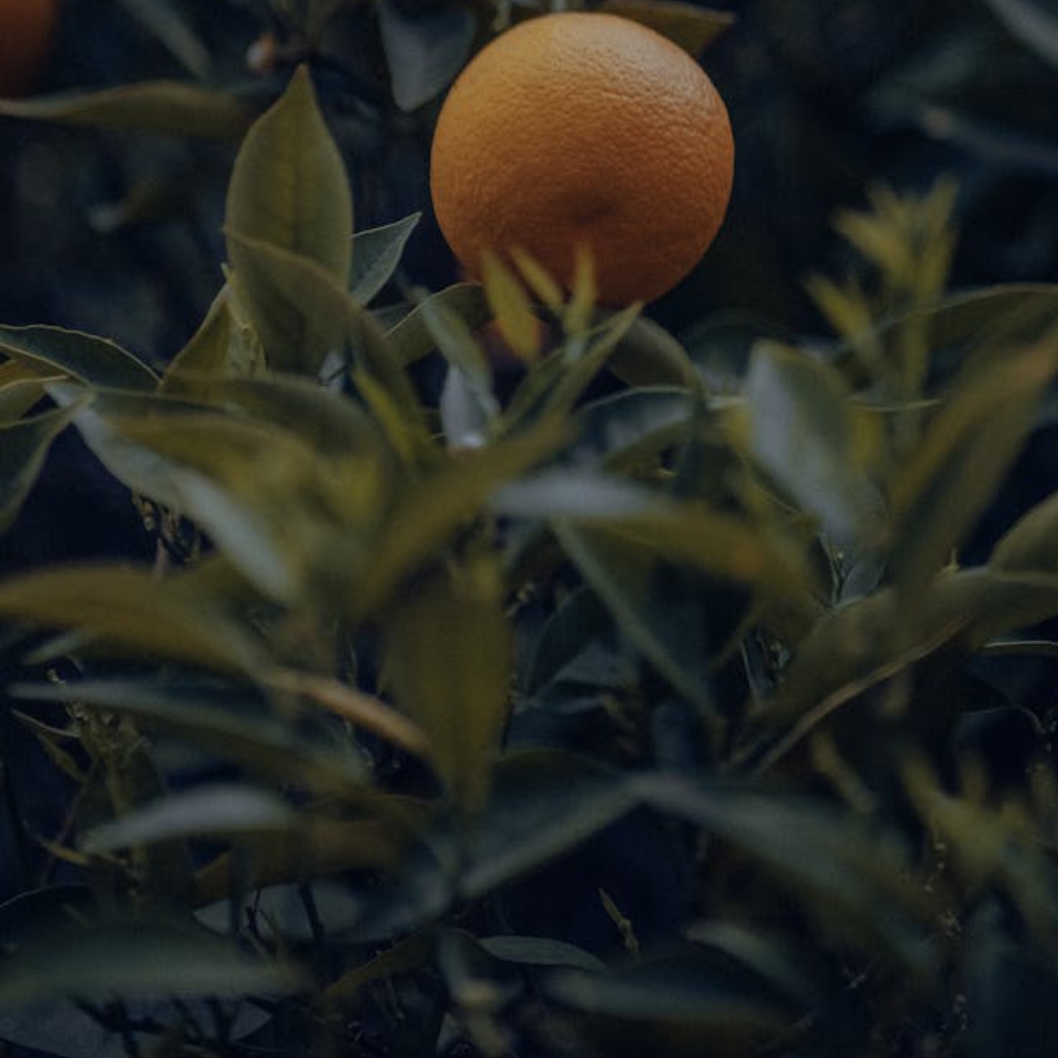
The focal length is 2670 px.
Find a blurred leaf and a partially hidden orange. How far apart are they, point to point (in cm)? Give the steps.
Blurred leaf: at (224, 733), depth ~ 54.6 cm
Partially hidden orange: at (582, 155), depth ~ 63.5 cm
Gap across the image ~ 14.2 cm
Depth gap = 63.5 - 54.6 = 8.9 cm
Distance = sqrt(gap across the image**2 + depth gap**2) = sqrt(14.2**2 + 8.9**2) = 16.8 cm
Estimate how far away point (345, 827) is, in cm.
55.5
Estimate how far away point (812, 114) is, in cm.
94.3
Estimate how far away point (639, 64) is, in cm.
64.4
